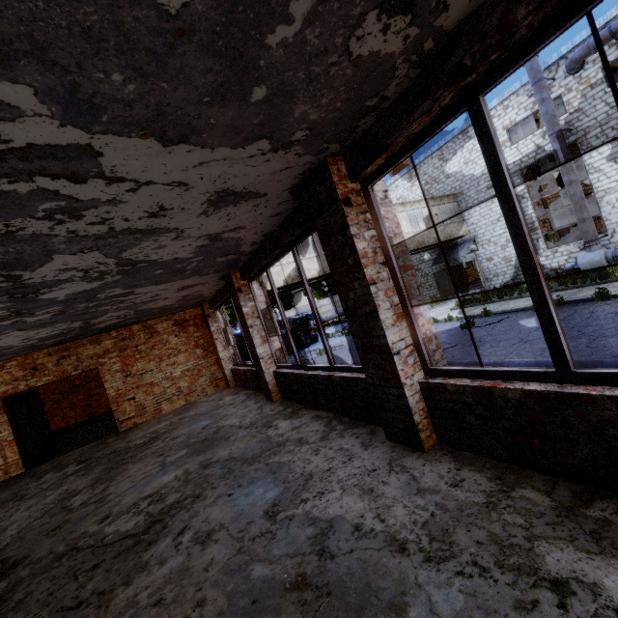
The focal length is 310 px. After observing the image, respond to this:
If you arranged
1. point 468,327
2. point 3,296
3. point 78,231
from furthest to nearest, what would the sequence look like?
point 468,327 → point 3,296 → point 78,231

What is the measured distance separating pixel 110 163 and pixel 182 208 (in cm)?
105

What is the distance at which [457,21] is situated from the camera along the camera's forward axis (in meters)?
1.95

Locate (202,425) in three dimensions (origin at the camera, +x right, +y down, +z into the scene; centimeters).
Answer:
(-251, 274, 728)

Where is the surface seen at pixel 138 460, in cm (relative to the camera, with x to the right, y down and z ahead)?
(-344, 305, 624)

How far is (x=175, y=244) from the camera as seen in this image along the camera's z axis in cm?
422

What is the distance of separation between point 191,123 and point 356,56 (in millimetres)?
1145

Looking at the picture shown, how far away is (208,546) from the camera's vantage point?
287cm

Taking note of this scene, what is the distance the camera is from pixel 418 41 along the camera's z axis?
200cm

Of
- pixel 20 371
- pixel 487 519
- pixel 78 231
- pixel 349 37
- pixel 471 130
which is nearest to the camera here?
pixel 349 37

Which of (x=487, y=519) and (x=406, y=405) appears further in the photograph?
(x=406, y=405)

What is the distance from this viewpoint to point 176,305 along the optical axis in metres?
9.52

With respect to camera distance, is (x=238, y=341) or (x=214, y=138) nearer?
(x=214, y=138)

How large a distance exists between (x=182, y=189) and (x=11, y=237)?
1.50 m

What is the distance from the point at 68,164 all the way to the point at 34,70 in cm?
75

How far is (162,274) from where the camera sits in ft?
18.1

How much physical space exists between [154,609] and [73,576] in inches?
57.0

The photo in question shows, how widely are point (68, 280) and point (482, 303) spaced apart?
19198 millimetres

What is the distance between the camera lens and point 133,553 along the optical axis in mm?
3141

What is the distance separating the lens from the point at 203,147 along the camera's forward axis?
2342 millimetres

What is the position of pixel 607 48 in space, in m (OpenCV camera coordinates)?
(13.90, -12.11, 14.38)

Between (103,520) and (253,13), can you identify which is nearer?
(253,13)

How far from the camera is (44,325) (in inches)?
251
